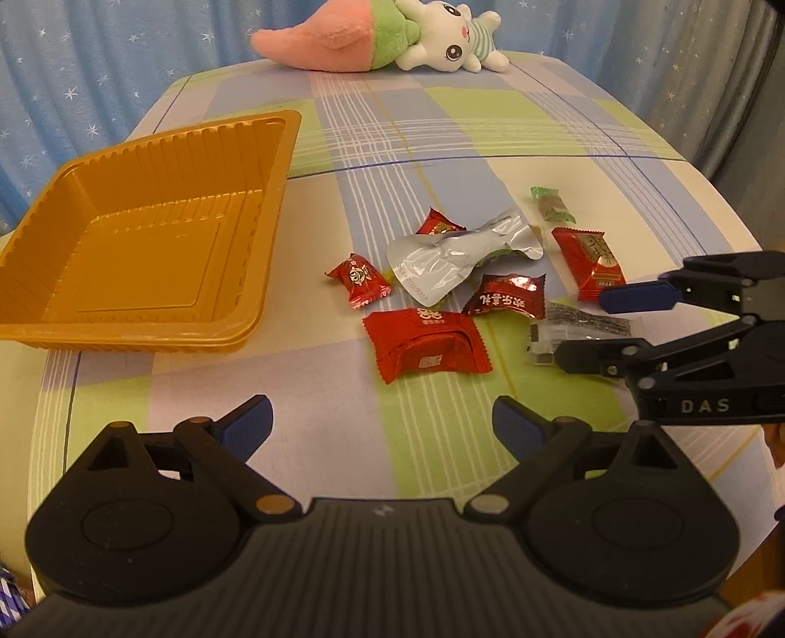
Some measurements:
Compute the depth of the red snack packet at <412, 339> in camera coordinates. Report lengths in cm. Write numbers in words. nineteen centimetres
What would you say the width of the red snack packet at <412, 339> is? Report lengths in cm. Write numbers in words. three centimetres
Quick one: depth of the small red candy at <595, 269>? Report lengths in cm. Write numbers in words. twenty-two centimetres
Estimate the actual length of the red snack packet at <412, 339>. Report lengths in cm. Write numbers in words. six centimetres
